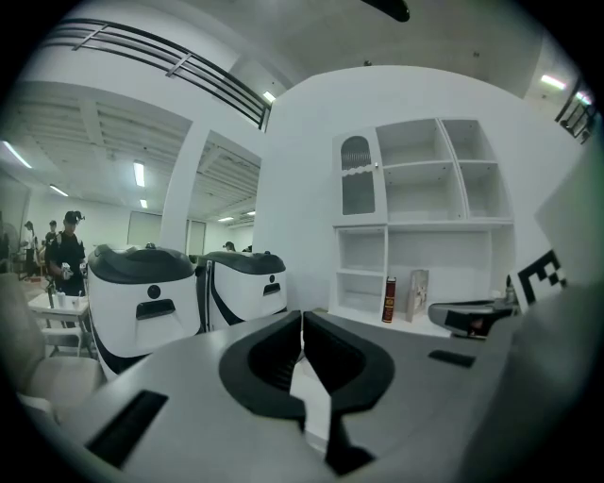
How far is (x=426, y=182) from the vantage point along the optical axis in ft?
2.350

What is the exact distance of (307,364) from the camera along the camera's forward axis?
49.7cm

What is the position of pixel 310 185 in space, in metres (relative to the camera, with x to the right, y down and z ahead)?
(0.090, -0.522, 1.282)

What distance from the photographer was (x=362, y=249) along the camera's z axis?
95.3 centimetres

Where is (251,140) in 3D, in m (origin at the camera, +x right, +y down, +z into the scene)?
(-0.692, -1.407, 1.682)

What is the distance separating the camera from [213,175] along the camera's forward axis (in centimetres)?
255.1

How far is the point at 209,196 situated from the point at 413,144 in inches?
182.71

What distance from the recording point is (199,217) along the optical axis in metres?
4.959

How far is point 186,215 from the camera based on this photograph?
112.5 cm

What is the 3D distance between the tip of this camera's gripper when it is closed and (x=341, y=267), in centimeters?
78.9

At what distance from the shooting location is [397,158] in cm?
83.3

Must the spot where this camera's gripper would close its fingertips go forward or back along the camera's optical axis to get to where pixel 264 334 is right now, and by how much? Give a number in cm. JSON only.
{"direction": "back", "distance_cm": 4.0}

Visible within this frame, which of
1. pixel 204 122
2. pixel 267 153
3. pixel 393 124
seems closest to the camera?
pixel 393 124

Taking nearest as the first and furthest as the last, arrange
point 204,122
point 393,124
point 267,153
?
point 393,124 → point 204,122 → point 267,153

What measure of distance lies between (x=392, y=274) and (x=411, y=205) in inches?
18.65

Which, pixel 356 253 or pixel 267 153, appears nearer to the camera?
pixel 356 253

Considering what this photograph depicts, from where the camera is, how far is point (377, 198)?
2.278ft

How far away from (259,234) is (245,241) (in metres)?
3.858

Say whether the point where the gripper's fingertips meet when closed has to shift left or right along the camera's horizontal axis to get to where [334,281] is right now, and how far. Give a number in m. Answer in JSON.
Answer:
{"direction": "right", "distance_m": 0.189}

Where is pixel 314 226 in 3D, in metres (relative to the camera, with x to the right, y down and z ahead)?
(0.116, -0.122, 1.220)

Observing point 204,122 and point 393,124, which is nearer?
point 393,124

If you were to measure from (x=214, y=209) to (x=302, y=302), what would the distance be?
5094 mm

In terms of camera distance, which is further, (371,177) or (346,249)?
(346,249)

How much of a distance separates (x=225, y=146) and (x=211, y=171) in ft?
3.922

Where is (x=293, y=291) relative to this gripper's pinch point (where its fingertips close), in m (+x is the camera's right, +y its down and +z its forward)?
(-0.077, 0.418, 1.182)

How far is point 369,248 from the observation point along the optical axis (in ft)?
3.036

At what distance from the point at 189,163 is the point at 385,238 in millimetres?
1772
